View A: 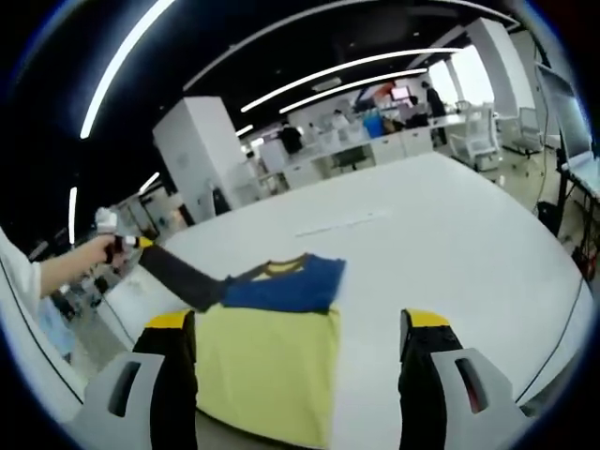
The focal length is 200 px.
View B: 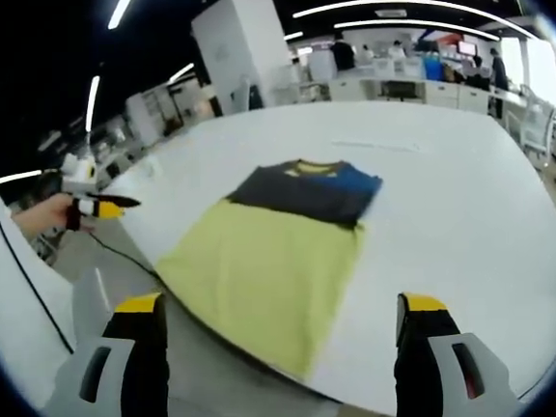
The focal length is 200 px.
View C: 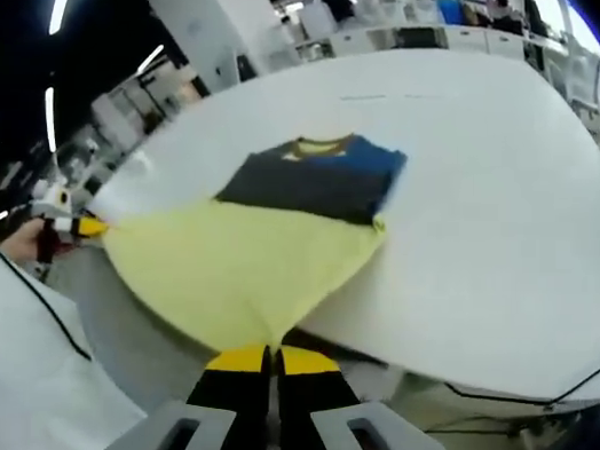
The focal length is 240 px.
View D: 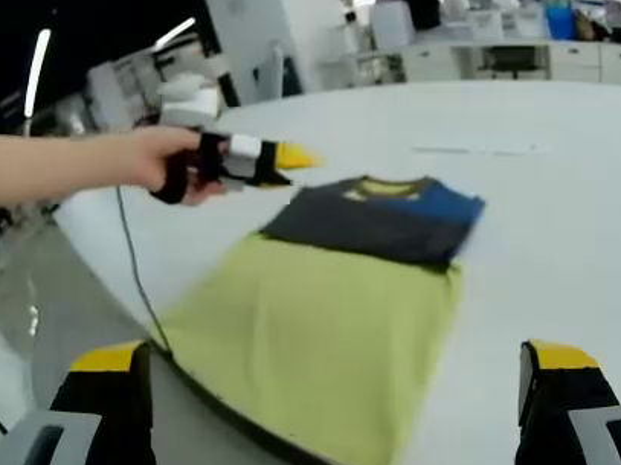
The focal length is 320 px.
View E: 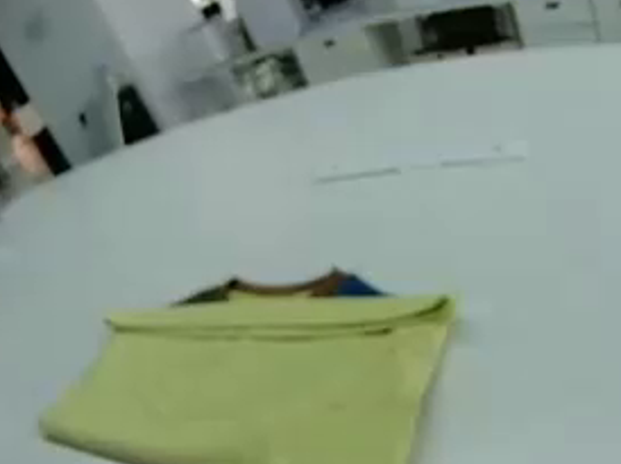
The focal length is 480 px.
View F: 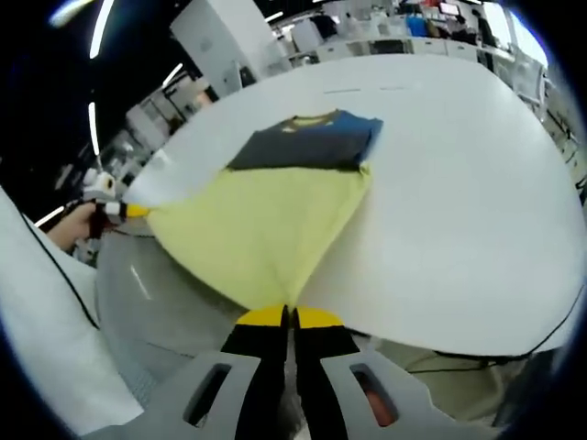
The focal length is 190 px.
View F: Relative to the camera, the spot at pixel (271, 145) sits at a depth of 39 centimetres.
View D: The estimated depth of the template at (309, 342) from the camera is 33 centimetres.
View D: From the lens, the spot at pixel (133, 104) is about 637 centimetres away.
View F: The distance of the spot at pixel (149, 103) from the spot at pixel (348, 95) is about 764 centimetres.
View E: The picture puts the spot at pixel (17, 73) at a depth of 305 centimetres.
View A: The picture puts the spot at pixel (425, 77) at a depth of 527 centimetres.
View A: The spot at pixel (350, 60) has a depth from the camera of 352 centimetres.
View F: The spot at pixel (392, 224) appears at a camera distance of 20 centimetres.
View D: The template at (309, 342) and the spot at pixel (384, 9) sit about 265 centimetres from each other.
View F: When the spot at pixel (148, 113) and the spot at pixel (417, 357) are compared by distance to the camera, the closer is the spot at pixel (417, 357).
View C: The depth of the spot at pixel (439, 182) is 30 centimetres.
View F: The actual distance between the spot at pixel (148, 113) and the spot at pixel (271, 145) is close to 759 centimetres.
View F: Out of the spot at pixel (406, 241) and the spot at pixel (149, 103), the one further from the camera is the spot at pixel (149, 103).
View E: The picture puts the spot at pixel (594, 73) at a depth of 77 centimetres.
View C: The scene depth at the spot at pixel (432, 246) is 25 centimetres.
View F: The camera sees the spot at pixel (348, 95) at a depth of 45 centimetres.
